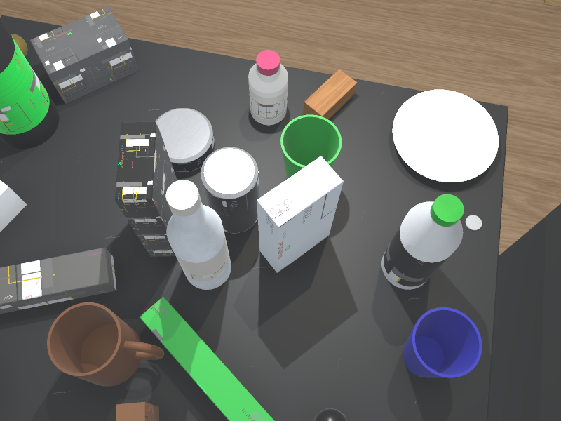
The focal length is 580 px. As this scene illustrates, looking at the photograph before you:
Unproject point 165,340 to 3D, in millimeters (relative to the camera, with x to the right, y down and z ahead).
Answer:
(-132, 150, 669)

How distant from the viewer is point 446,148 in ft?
2.668

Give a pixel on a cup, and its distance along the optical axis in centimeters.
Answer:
(309, 142), 75.3 centimeters

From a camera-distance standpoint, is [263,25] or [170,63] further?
[263,25]

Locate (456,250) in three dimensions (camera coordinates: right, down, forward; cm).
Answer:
(23.0, 5.3, 76.1)

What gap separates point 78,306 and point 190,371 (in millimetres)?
143

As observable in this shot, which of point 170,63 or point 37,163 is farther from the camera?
point 170,63

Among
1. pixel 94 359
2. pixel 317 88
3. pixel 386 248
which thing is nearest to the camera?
pixel 94 359

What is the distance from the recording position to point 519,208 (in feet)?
4.843

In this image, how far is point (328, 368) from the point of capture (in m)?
0.702

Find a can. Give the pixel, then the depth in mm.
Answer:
(232,187), 656 mm

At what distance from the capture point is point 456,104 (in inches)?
32.71

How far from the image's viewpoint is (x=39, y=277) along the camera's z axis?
2.293 feet

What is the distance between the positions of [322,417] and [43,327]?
35.7 centimetres

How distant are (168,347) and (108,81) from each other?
1.333 ft

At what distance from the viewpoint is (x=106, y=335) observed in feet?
2.325

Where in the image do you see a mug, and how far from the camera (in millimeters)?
(95, 344), 704 millimeters

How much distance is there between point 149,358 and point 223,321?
0.100m

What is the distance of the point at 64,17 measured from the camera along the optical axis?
5.527 ft

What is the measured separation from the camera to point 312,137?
742 mm

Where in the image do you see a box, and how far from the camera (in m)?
(298,213), 0.596 m
